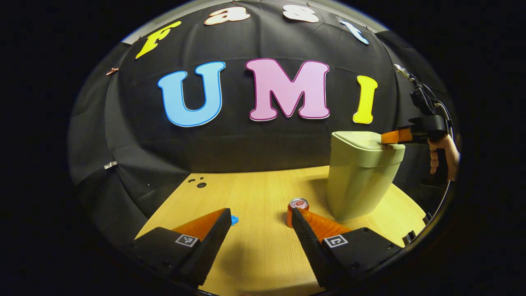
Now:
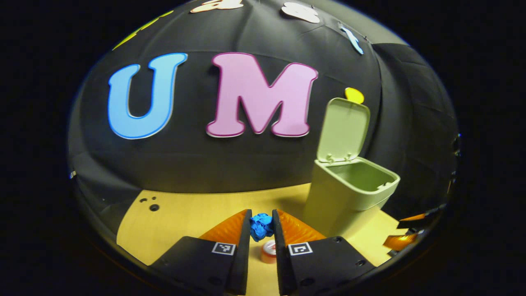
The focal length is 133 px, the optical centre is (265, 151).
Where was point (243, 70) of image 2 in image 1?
[270, 71]
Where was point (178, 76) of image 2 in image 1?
[222, 79]
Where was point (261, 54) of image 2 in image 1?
[280, 57]
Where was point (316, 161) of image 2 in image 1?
[333, 133]
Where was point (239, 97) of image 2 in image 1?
[270, 91]
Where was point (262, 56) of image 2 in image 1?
[282, 59]
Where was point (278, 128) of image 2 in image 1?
[304, 112]
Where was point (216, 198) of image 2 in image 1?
[256, 175]
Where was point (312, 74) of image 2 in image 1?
[324, 68]
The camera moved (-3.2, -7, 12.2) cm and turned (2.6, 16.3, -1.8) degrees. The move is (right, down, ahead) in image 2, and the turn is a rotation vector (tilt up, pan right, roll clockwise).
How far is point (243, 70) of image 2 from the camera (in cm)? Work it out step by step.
Same point in image 1: (270, 71)
Lens distortion: too large to triangulate
Depth by eye ~ 32.2 cm
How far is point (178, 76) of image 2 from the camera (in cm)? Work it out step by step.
Same point in image 1: (222, 79)
Lens distortion: too large to triangulate
Depth by eye ~ 27.0 cm
